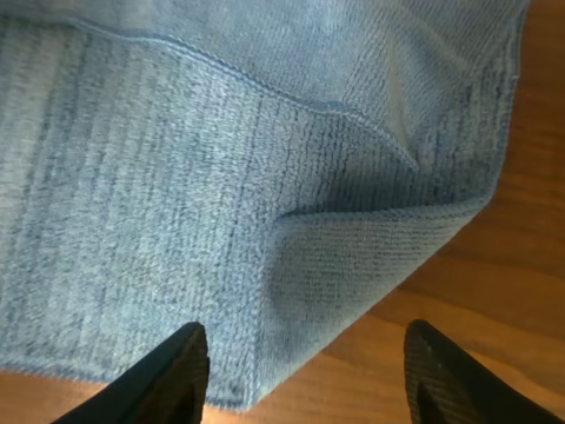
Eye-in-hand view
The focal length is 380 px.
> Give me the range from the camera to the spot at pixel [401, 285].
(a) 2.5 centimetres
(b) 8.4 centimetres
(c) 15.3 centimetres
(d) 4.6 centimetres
(c) 15.3 centimetres
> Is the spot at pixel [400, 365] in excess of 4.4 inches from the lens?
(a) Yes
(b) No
(a) Yes
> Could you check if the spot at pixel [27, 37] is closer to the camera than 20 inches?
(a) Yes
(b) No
(a) Yes
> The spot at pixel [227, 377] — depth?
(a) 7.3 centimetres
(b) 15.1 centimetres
(b) 15.1 centimetres
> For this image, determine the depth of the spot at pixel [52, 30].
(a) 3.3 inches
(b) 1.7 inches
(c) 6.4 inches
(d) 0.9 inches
(c) 6.4 inches
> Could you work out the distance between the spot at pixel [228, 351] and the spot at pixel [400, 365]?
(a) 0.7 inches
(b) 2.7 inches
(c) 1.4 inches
(b) 2.7 inches
